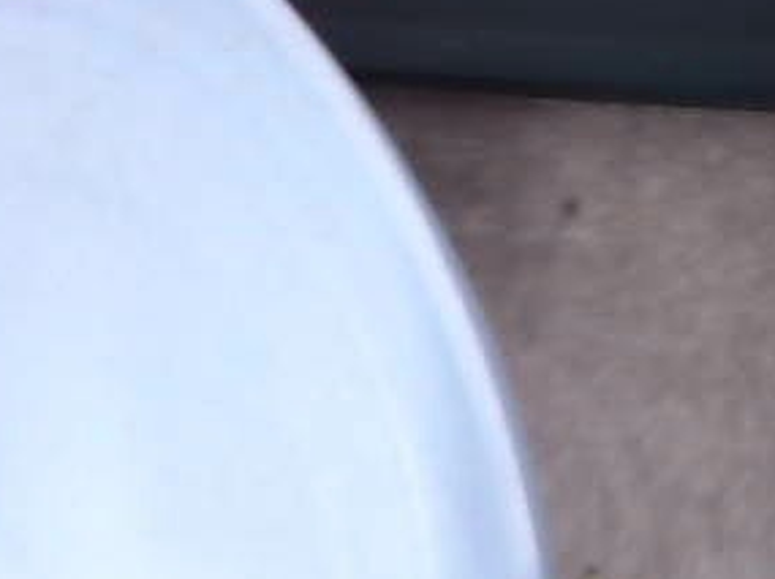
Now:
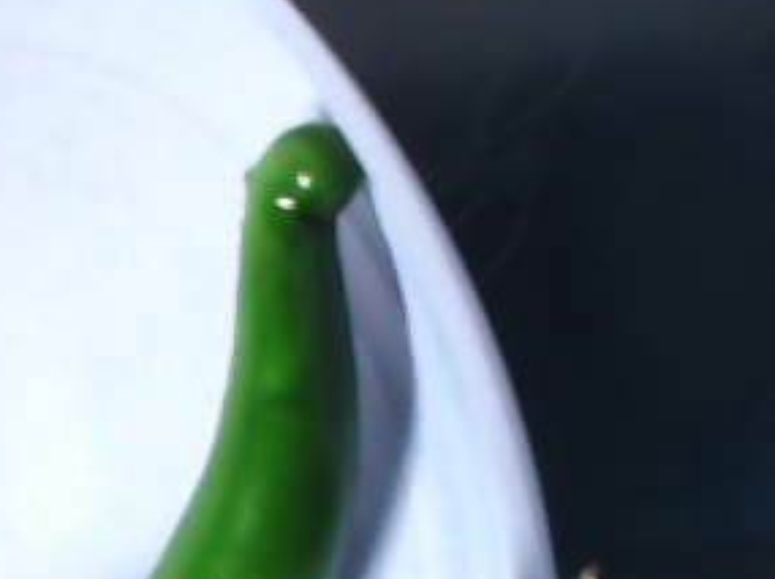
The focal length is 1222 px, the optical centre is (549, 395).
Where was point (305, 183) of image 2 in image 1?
out of view
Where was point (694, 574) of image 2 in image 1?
[715, 48]
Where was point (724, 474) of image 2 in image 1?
out of view
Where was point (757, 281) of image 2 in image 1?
out of view
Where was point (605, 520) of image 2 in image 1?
out of view
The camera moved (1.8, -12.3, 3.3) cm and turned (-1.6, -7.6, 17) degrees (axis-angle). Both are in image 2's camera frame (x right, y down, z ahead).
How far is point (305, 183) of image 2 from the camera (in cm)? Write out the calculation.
In image 1: out of view, so can't triangulate
Estimated depth ≈ 13.8 cm
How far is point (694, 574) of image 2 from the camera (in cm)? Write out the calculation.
In image 1: (715, 48)
Lens distortion: small
With the camera's turn undone = (715, 48) rotated by (1.6, 7.6, -17) degrees = (765, -56)
Disparity in y = -56 - 574 = -630 px
Pixels from centre = -56 - 395 = -451 px
Depth = (focal length × move down - pixels from centre × move ahead) / disparity = (1222 × (-12.3) - (-451) × 3.3) / (-630) = (-15030.6 - (-1488.3)) / (-630) = -13542.3 / (-630) = 21.5 cm
